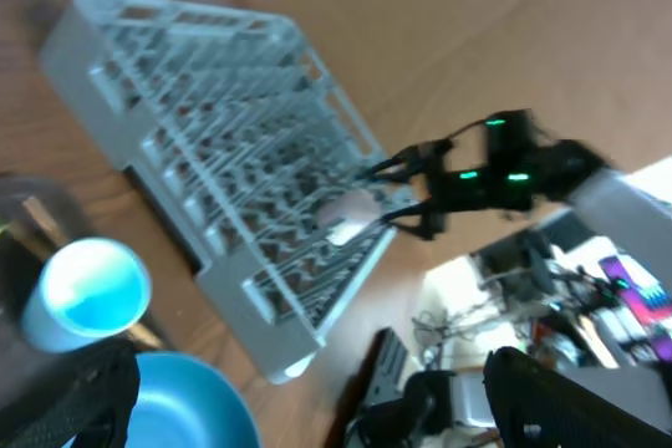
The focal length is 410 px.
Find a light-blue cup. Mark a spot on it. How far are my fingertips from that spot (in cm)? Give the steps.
Where the fingertips would meet: at (311, 367), depth ≈ 9.5 cm
Light-blue cup: at (90, 298), depth ≈ 34.9 cm
Ahead = object depth - fingertip depth = 34.9 - 9.5 = 25.4 cm
Right of the fingertips ≈ -19.5 cm
Down from the fingertips ≈ 3.0 cm
Distance = sqrt(ahead^2 + right^2 + down^2) = sqrt(25.4^2 + (-19.5)^2 + 3.0^2) = 32.2 cm
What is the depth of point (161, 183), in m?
0.447
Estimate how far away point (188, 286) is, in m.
0.469
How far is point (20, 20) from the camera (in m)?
0.467
